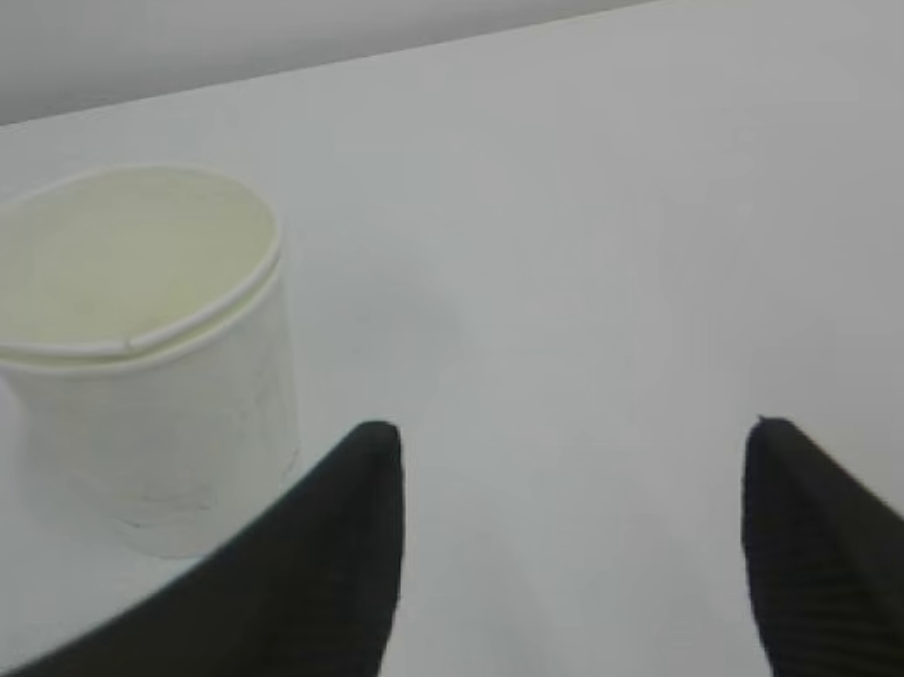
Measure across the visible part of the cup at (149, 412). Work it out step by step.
Real span ≈ 10.1 cm
Edges: (130, 167), (161, 554)
Span in pixels = √((161 − 130)² + (554 − 167)²) = 388 px
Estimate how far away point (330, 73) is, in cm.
45.2
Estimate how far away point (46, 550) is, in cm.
22.9
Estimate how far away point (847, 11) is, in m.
0.516
